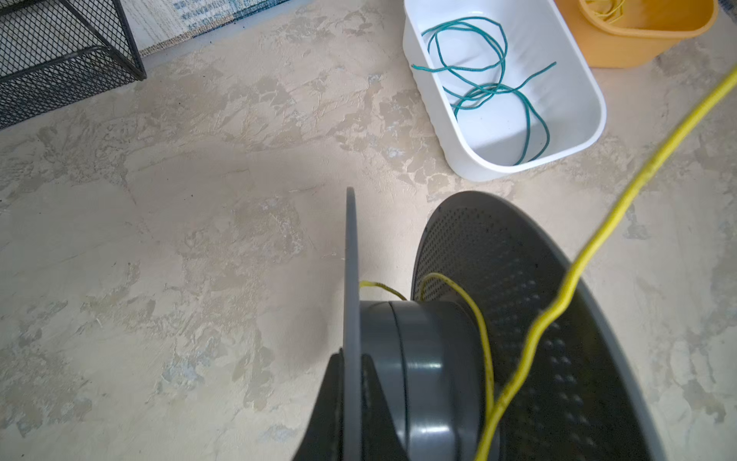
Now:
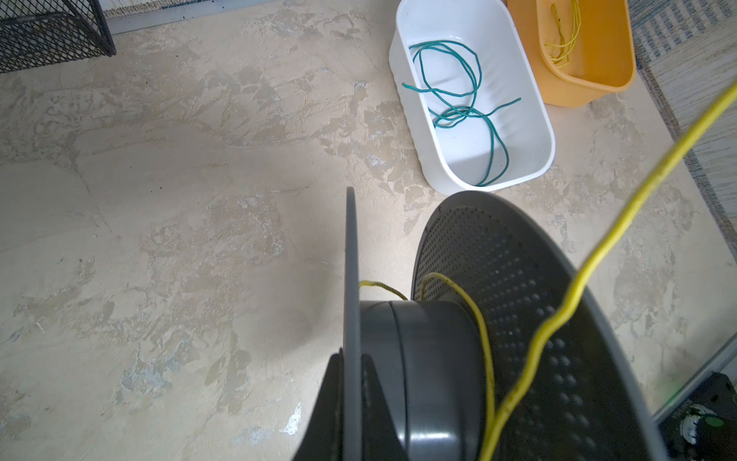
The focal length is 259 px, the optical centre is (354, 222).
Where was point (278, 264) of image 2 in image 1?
[298, 263]
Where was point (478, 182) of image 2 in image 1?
[514, 163]
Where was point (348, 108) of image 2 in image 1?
[362, 103]
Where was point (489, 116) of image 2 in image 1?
[521, 90]
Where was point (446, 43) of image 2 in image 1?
[465, 20]
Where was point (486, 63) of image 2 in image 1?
[515, 32]
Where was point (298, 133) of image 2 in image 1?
[314, 132]
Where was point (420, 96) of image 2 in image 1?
[436, 80]
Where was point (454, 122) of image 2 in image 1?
[480, 102]
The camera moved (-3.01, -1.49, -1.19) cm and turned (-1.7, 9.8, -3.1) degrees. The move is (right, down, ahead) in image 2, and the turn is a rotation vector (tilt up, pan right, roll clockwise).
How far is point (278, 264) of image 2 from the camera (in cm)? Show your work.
In image 1: (298, 263)
Lens distortion: small
With the camera's turn undone = (298, 263) rotated by (1.7, -9.8, 3.1) degrees = (248, 253)
Shift in x = 248 - 278 = -30 px
Pixels from centre = 248 - 354 = -106 px
Depth = (focal length * move right - pixels from centre * move ahead) / shift = (259 * (-3.01) - (-106) * (-1.19)) / (-30) = (-779.59 - 126.14) / (-30) = -905.73 / (-30) = 30.2 cm
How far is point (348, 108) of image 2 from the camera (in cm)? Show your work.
In image 1: (362, 103)
Lens distortion: small, but non-square pixels can throw off triangulation
Depth by eye ≈ 34.3 cm
